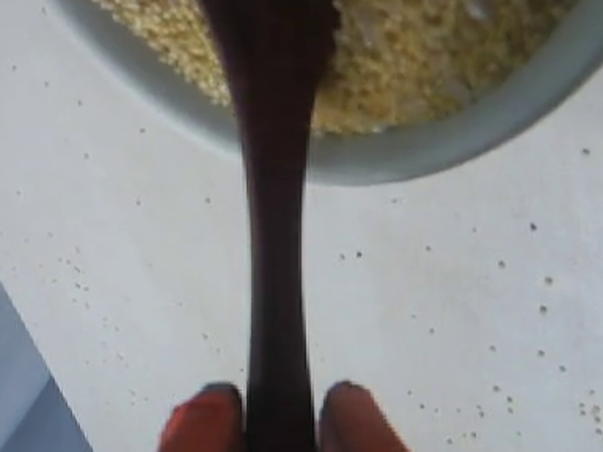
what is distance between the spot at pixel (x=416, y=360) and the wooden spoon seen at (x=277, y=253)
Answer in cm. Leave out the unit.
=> 12.8
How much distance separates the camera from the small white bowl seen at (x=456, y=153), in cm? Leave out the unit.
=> 10.6
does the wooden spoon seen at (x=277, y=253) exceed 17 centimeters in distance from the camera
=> No.
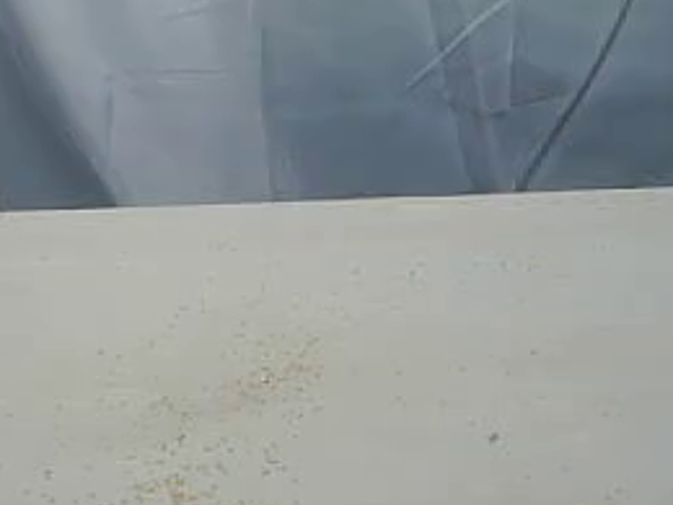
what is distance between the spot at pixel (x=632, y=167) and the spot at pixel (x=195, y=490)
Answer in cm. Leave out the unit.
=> 45.5
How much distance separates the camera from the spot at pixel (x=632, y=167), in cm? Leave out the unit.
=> 81.2
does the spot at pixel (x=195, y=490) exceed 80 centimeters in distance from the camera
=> No.
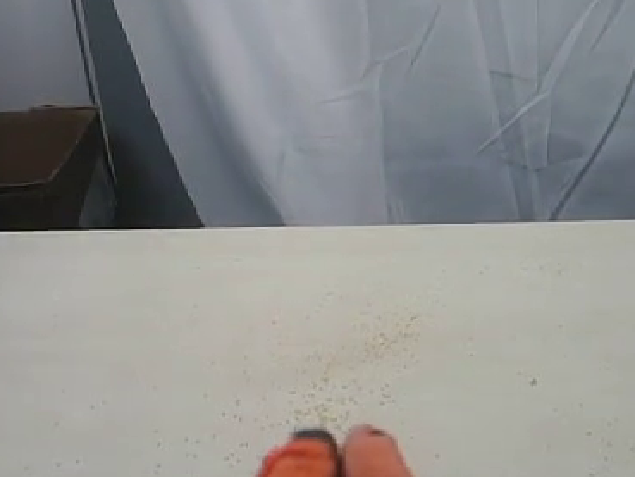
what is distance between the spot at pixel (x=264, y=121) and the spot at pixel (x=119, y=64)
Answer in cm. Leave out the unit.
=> 14.3
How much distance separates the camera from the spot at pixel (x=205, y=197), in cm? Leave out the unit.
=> 84.2
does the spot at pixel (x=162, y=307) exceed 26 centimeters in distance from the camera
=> Yes.
